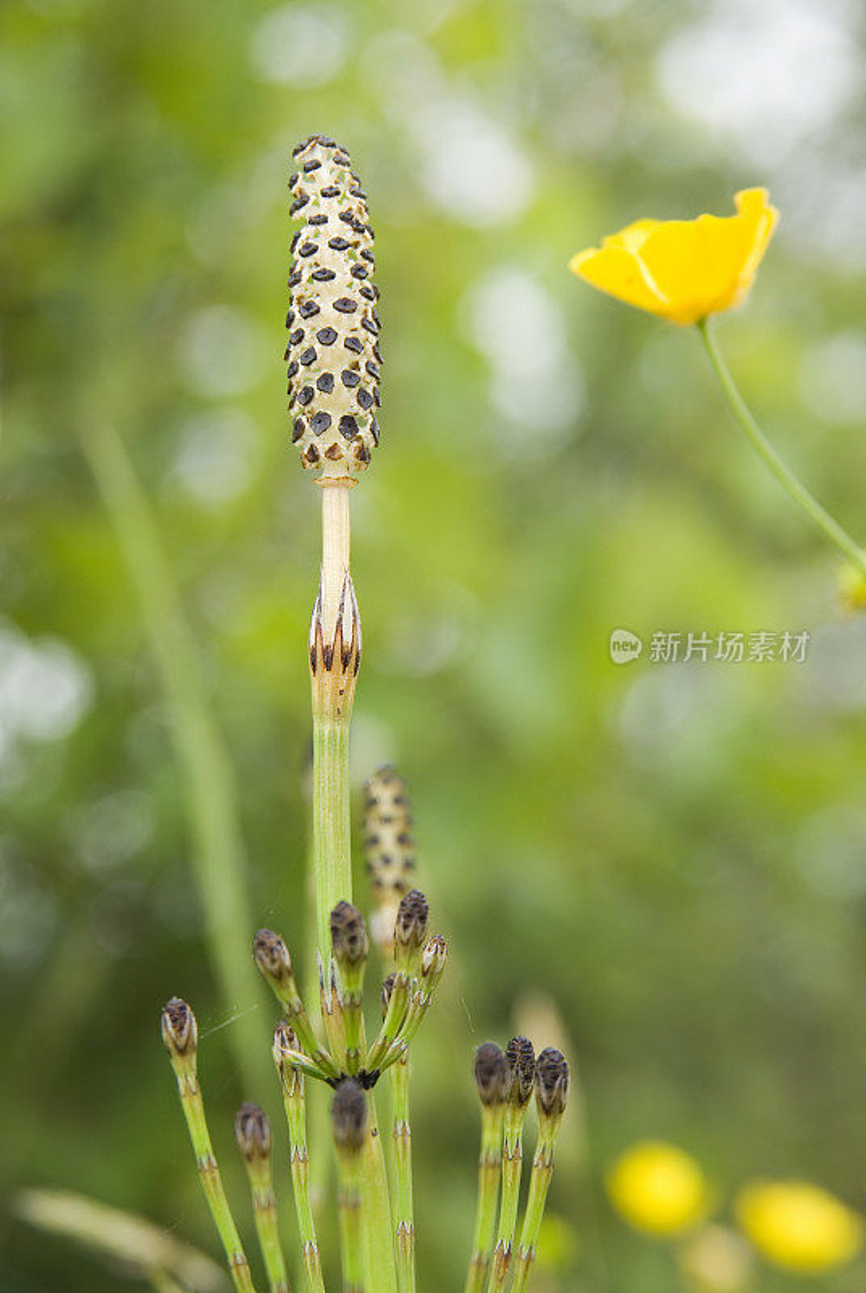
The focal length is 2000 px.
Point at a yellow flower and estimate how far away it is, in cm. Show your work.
Location: (684, 261)
Opposite edges: (587, 282), (771, 236)
Apparent span = √((771 - 587)² + (282 - 236)²) = 190 px
Physical span ≈ 2.0 cm
Distance from the camera = focal length × physical span / apparent span = 2000 × 2.0 / 190 = 21.1 cm
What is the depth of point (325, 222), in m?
0.182
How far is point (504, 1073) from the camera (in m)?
0.182
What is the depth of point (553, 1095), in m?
0.184
